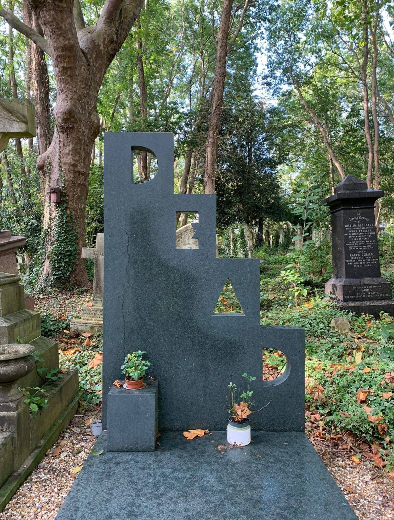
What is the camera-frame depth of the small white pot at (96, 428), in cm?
287.5
